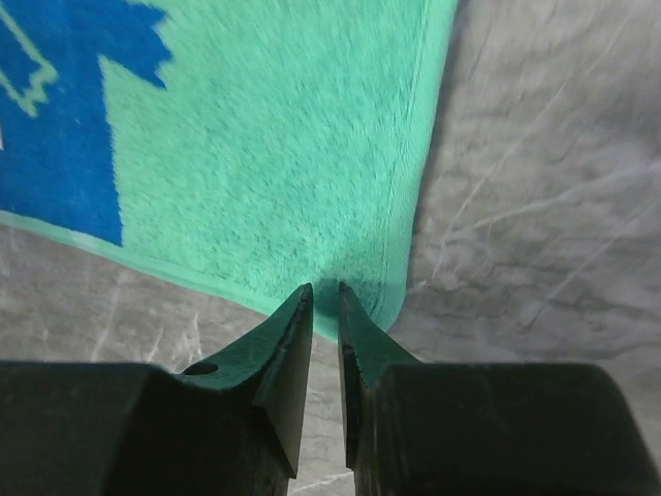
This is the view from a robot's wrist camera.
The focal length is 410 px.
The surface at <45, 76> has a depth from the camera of 164 millimetres.
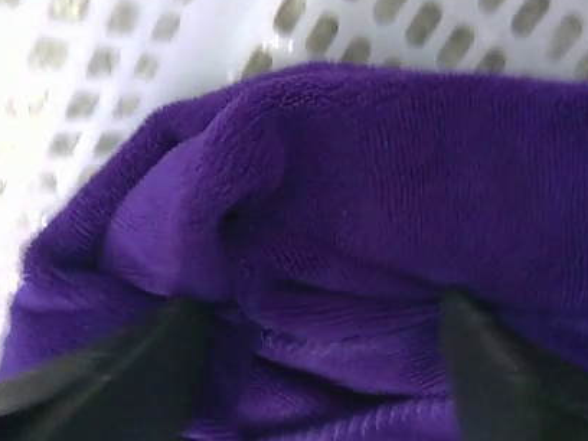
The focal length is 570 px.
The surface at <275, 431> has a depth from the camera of 158 millimetres.
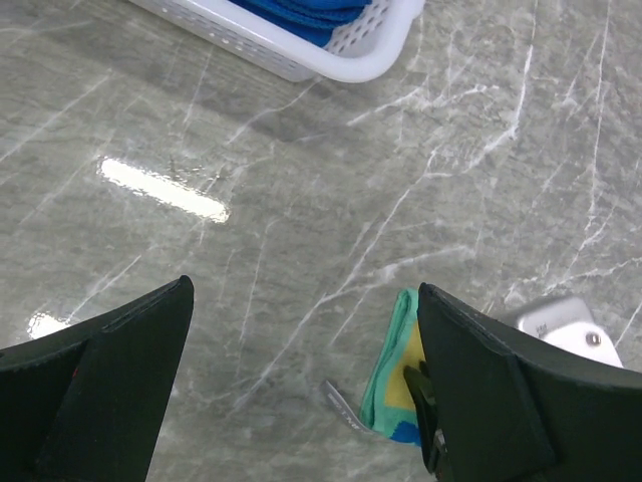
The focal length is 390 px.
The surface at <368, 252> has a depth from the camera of 336 millimetres.
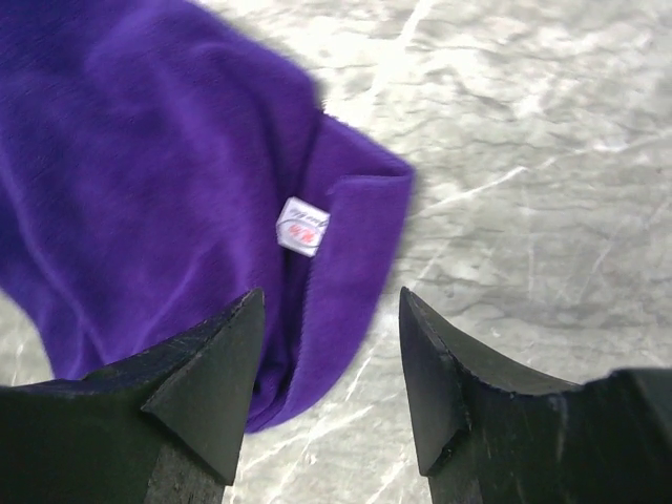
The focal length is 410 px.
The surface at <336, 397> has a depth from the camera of 242 millimetres.
